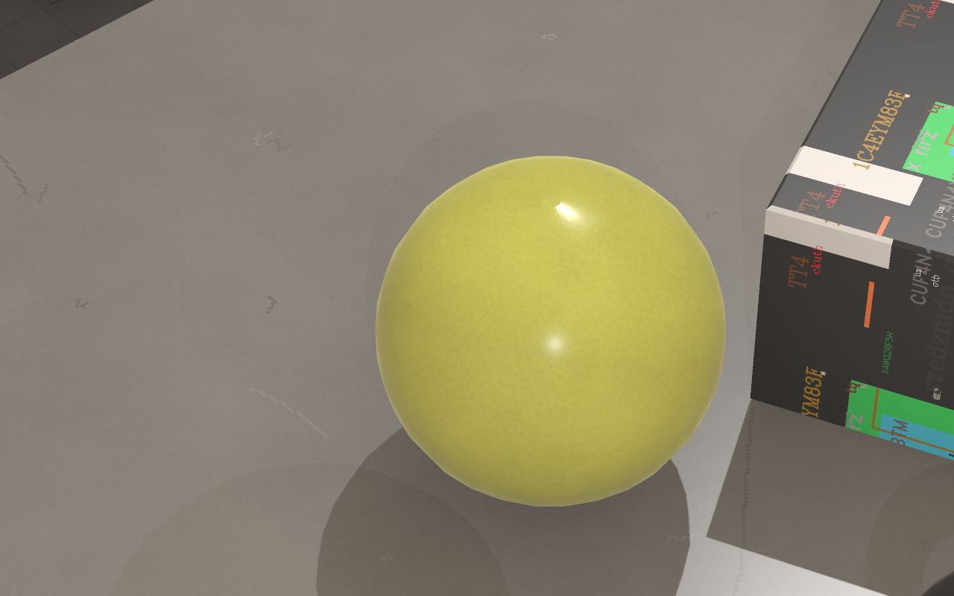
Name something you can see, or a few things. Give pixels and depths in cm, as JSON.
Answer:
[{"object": "ball", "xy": [550, 331], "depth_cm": 47.1}]

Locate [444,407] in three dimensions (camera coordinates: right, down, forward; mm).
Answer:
(-6, 20, 481)

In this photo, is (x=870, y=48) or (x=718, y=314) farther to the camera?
(x=870, y=48)

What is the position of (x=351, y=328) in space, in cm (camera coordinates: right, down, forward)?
(-2.6, 0.6, 55.3)

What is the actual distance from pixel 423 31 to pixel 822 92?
0.311 feet

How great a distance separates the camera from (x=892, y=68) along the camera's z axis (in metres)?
0.528

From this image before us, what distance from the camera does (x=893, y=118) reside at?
51.7 centimetres

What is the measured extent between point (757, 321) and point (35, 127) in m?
0.180

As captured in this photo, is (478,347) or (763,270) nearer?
(478,347)

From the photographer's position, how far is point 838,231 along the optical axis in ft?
1.627

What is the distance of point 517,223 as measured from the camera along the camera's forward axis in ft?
1.569

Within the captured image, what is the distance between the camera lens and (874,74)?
20.76 inches

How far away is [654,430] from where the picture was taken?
48.3 cm

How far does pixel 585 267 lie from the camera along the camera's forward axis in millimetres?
473

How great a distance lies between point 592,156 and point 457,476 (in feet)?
0.389

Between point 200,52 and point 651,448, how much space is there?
18.6cm

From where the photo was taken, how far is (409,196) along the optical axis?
0.583 metres
